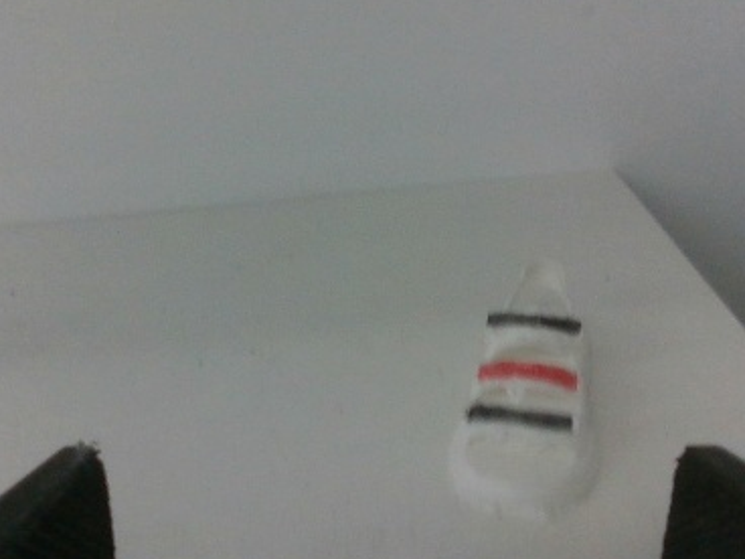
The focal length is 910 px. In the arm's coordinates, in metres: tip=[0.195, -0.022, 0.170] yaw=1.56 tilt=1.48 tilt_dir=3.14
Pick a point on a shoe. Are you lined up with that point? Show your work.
Shoe: at (523, 404)
Spot straight below the gripper: below the picture
Error right in the picture: about 0.057 m
Error up in the picture: about 0.218 m
Picture right, in the arm's axes = (cos(yaw), sin(yaw)) = (cos(1.56), sin(1.56)) = (0.011, 1.000)
Picture up, in the arm's axes = (-sin(yaw), cos(yaw)) = (-1.000, 0.011)
Move = error right * picture right + error up * picture up = 0.057 * (0.011, 1.000) + 0.218 * (-1.000, 0.011) = (-0.217, 0.059) m
New position = tip + move = (0.195, -0.022) + (-0.217, 0.059) = (-0.022, 0.037) m
Length of the move = sqrt((-0.217)^2 + 0.059^2) = 0.225 m
Lined up (within 0.02 m)? 0.225 >= 0.02, so no
